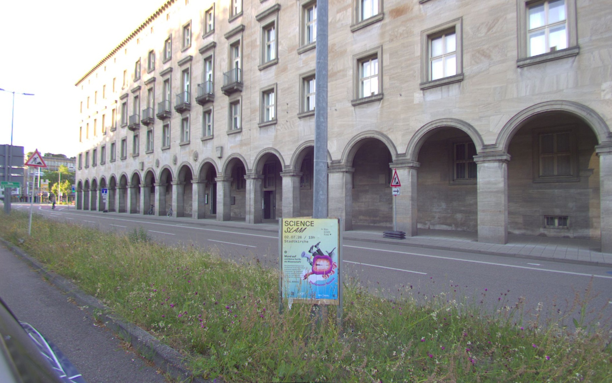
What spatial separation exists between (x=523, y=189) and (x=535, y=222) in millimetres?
1515

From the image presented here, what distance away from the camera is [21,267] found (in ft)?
22.4

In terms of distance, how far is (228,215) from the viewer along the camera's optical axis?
24.4m

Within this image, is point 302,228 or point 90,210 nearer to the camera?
point 302,228

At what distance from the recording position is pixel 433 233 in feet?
51.3

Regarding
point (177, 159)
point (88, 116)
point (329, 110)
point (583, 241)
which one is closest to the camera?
point (329, 110)

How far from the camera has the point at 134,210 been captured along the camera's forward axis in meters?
36.6

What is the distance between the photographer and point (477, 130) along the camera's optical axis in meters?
12.6

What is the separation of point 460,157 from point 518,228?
13.7ft

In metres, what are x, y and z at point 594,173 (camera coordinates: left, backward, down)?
(-11.86, -12.85, -0.66)

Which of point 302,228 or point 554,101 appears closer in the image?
point 554,101

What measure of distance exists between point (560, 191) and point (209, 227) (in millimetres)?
19541

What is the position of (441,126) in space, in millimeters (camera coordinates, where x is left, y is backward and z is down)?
(-5981, -13541, -2652)

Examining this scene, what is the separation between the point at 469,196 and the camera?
1589 centimetres

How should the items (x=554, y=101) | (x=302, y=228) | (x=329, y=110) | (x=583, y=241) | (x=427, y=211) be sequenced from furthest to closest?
(x=302, y=228)
(x=427, y=211)
(x=583, y=241)
(x=554, y=101)
(x=329, y=110)

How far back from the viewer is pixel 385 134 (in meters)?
15.3

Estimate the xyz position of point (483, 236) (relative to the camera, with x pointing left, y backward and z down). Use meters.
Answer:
(-7.10, -12.40, 1.74)

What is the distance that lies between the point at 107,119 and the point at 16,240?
1551 inches

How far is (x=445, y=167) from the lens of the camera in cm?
1666

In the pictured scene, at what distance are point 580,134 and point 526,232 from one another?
4453 mm

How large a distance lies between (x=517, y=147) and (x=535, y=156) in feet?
2.58

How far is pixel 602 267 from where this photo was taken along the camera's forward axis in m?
8.58
